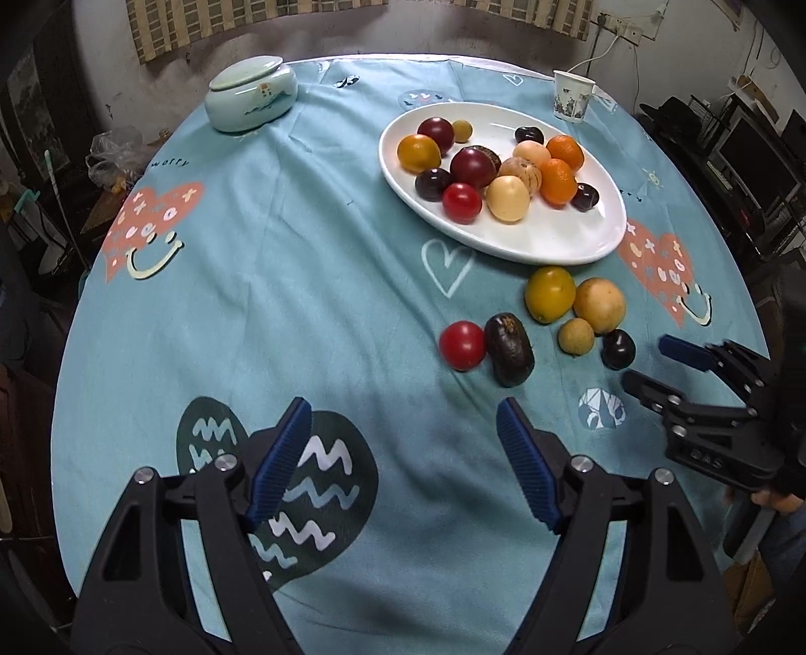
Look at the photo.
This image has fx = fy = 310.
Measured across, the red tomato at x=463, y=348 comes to 3 cm.
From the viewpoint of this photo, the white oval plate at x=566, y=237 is 25 cm away.
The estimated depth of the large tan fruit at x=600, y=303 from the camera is 20 cm.
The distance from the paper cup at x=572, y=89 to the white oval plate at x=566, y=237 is 31 cm.
